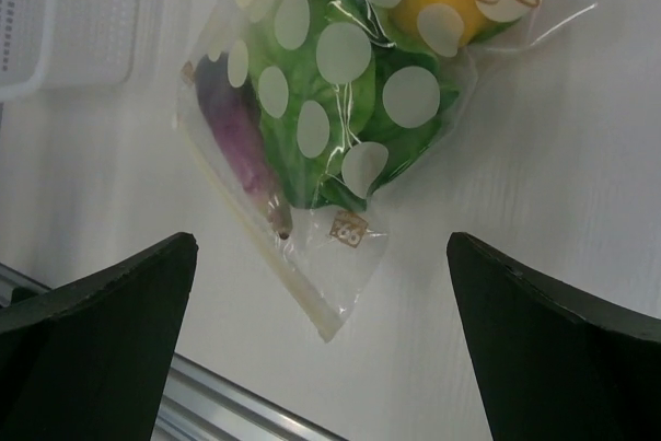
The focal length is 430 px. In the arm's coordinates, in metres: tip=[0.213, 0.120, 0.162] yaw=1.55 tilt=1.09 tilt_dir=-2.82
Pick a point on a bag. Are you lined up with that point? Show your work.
Bag: at (329, 69)
Spot straight below the gripper: (451, 236)
Offset right in the image ≈ -0.026 m
Offset up in the image ≈ 0.082 m
Image right, in the arm's axes = (cos(yaw), sin(yaw)) = (cos(1.55), sin(1.55)) = (0.021, 1.000)
Image up, in the arm's axes = (-sin(yaw), cos(yaw)) = (-1.000, 0.021)
Move = offset right * image right + offset up * image up = -0.026 * (0.021, 1.000) + 0.082 * (-1.000, 0.021) = (-0.083, -0.024) m
New position = tip + move = (0.213, 0.120) + (-0.083, -0.024) = (0.130, 0.096) m
Distance to move = sqrt((-0.083)^2 + (-0.024)^2) = 0.086 m
Lined up (within 0.02 m)? 0.086 >= 0.02, so no
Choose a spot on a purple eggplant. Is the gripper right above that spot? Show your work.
Purple eggplant: at (230, 109)
Spot straight below the gripper: (451, 236)
Offset right in the image ≈ -0.128 m
Offset up in the image ≈ 0.085 m
Image right, in the arm's axes = (cos(yaw), sin(yaw)) = (cos(1.55), sin(1.55)) = (0.021, 1.000)
Image up, in the arm's axes = (-sin(yaw), cos(yaw)) = (-1.000, 0.021)
Move = offset right * image right + offset up * image up = -0.128 * (0.021, 1.000) + 0.085 * (-1.000, 0.021) = (-0.088, -0.126) m
New position = tip + move = (0.213, 0.120) + (-0.088, -0.126) = (0.125, -0.006) m
Distance to move = sqrt((-0.088)^2 + (-0.126)^2) = 0.154 m
Lined up (within 0.02 m)? 0.154 >= 0.02, so no
